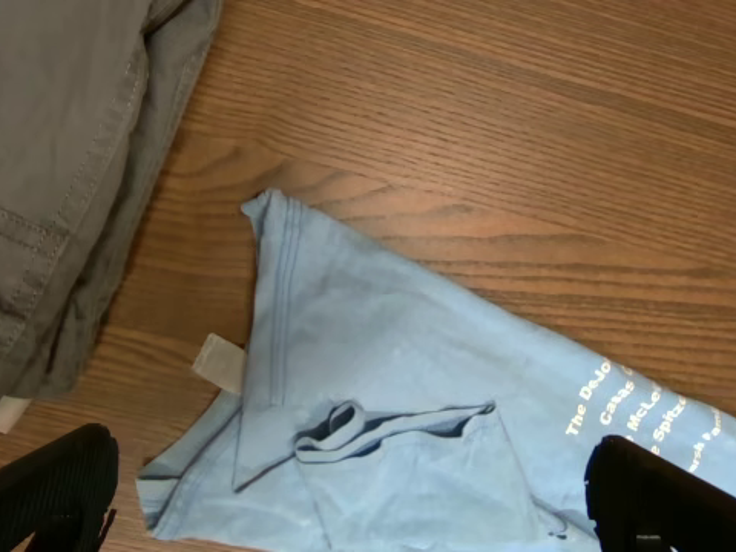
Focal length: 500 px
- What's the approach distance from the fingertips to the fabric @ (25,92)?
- 13.9 cm
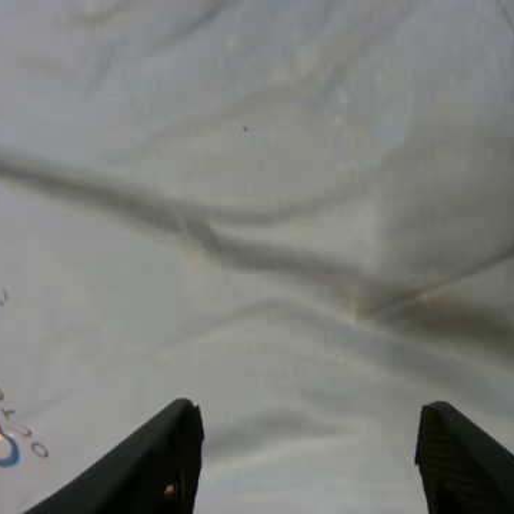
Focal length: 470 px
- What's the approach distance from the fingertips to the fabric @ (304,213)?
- 12.1 cm
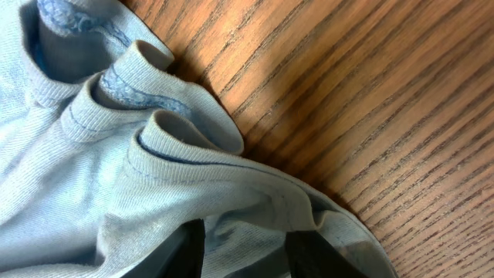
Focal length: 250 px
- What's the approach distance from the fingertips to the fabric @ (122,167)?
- 0.7 cm
